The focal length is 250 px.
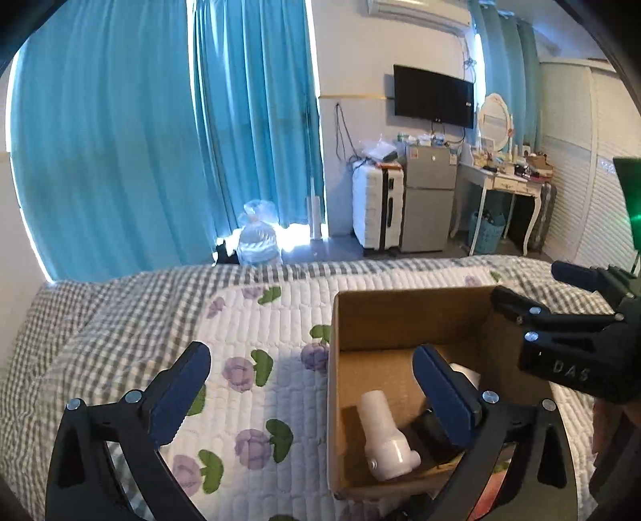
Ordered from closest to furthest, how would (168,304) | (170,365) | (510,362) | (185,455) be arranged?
(185,455)
(510,362)
(170,365)
(168,304)

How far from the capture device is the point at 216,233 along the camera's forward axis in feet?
6.483

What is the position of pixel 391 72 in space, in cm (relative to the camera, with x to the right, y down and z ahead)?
(60.8, -153.6, 133.4)

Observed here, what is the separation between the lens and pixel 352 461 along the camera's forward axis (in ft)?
0.657

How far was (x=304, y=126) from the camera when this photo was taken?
1698 mm

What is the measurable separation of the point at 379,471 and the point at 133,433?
21.6cm

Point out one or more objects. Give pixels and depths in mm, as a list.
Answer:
- white floral quilt (261,341): 319 mm

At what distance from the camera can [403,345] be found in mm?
299

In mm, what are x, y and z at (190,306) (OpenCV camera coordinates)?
(-191, 50, 356)

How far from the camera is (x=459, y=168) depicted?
1.628m

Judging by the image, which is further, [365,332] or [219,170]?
[219,170]

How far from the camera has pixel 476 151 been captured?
1442 millimetres

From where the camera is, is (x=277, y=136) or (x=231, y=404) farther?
(x=277, y=136)

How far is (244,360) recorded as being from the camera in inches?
11.56

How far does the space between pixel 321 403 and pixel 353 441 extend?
0.060m

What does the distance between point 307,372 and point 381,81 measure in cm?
200.2

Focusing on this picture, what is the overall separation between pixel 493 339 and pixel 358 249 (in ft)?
5.574

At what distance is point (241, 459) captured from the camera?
0.642ft
